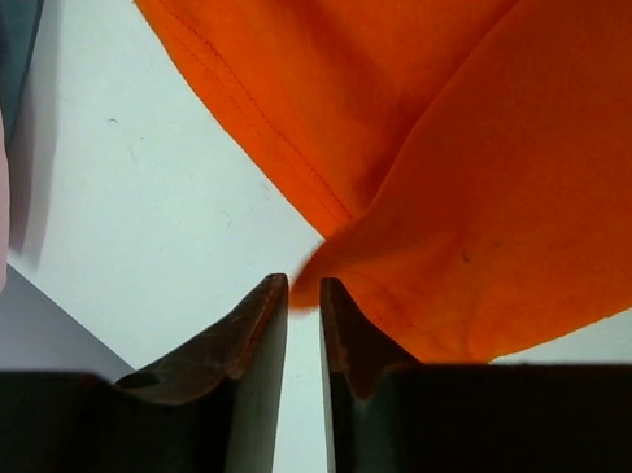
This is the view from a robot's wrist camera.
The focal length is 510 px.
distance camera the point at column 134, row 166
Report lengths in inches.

9.4 inches.

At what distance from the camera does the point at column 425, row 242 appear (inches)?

6.6 inches.

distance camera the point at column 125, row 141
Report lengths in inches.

9.1 inches.

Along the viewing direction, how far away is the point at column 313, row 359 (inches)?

10.7 inches.

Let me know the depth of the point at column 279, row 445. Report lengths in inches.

13.7 inches.

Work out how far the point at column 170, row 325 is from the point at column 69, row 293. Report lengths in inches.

3.4 inches.

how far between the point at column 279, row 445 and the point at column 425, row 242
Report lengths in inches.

9.3 inches.

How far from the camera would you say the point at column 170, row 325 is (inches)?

12.4 inches.

